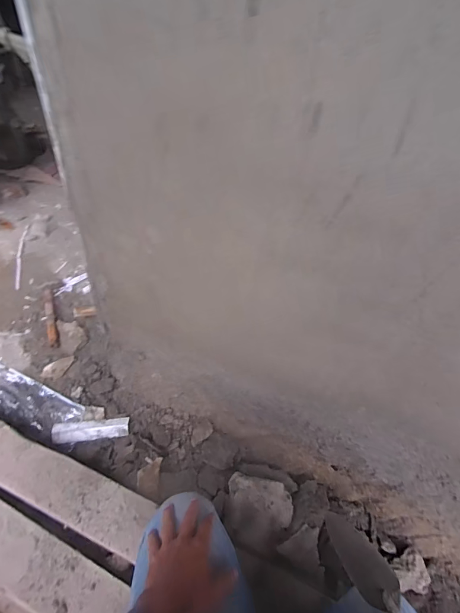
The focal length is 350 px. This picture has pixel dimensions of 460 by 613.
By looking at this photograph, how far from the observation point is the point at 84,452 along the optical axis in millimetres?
970

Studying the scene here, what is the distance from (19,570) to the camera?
27.63 inches

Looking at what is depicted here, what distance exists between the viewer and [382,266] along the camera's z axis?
1.490 feet

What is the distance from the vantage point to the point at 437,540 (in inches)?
32.40

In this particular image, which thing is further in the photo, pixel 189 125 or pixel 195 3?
pixel 189 125

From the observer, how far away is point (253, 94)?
1.270 feet

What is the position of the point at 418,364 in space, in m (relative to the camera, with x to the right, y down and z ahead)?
(0.291, 0.089, 0.539)

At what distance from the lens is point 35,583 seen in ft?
2.253

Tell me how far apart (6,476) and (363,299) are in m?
0.889

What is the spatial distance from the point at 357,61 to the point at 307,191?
0.459ft

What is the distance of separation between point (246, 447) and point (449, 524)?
49.3 cm

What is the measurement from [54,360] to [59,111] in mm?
821

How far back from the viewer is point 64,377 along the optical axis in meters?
1.106

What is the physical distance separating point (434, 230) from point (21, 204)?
5.817ft

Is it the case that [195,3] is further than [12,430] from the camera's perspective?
No

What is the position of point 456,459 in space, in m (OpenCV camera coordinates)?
(0.408, 0.277, 0.632)

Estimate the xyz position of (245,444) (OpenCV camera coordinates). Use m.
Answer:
(0.043, 0.389, 0.985)

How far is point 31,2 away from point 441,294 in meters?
0.641

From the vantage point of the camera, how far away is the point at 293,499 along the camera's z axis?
89.3cm

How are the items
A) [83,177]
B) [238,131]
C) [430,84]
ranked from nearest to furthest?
[430,84]
[238,131]
[83,177]

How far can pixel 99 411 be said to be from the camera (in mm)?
1044

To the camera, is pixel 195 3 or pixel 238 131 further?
pixel 238 131

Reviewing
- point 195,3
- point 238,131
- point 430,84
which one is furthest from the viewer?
point 238,131
